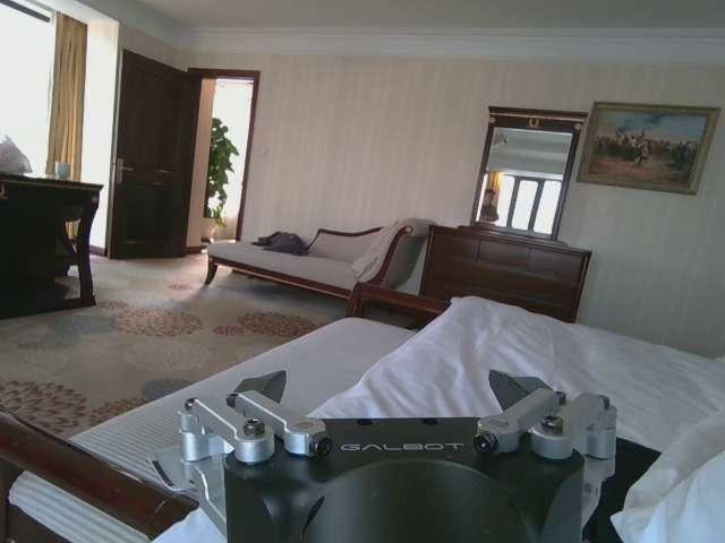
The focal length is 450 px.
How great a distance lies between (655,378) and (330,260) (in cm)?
288.2

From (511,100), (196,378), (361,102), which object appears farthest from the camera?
(361,102)

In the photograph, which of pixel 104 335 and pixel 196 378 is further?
pixel 104 335

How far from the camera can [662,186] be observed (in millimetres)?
3175

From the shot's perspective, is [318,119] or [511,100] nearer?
[511,100]

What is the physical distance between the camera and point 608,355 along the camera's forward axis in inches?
51.36

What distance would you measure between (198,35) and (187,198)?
5.467 ft

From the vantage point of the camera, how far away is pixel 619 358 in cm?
129.3

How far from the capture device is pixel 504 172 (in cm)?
354.8

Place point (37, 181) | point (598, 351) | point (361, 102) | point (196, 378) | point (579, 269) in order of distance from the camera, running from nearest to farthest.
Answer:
point (598, 351), point (196, 378), point (37, 181), point (579, 269), point (361, 102)

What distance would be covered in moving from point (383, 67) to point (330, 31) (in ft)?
2.082

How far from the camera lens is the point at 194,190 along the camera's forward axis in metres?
5.027

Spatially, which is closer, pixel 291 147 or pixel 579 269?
pixel 579 269

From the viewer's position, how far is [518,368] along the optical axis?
1.098m

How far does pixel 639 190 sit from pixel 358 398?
3301 mm

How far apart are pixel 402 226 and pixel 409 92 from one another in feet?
4.464

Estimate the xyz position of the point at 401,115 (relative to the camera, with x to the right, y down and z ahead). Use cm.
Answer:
(33.9, -139.9, 385.9)

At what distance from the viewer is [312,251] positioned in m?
4.217

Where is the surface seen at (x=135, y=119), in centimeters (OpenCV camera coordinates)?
(-215.9, -150.5, 422.7)

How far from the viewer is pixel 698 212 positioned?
3.110m

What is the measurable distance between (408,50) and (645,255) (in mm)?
2501

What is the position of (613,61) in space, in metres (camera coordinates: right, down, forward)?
(1.829, -1.573, 3.221)

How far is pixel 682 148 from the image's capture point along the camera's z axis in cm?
310.7
